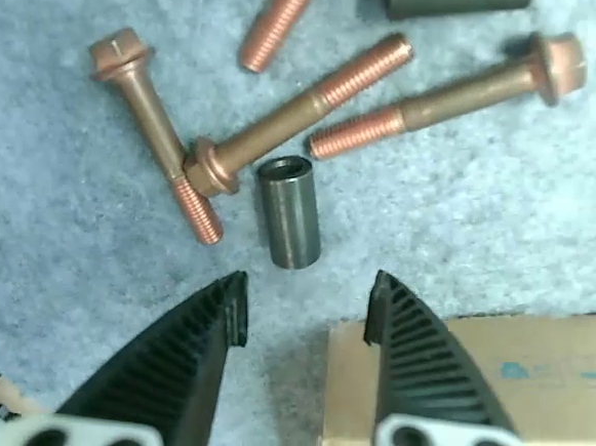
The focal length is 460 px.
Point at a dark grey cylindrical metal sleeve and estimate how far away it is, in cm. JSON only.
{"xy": [288, 210], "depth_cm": 14.4}
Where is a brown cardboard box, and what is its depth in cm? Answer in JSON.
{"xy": [543, 397], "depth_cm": 13.9}
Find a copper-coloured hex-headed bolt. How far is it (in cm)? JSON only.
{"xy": [299, 114], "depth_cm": 13.5}
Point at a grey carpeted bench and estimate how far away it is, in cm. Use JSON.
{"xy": [62, 291], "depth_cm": 19.2}
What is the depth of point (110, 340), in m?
0.202
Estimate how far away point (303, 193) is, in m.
0.143
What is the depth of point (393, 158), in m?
0.147
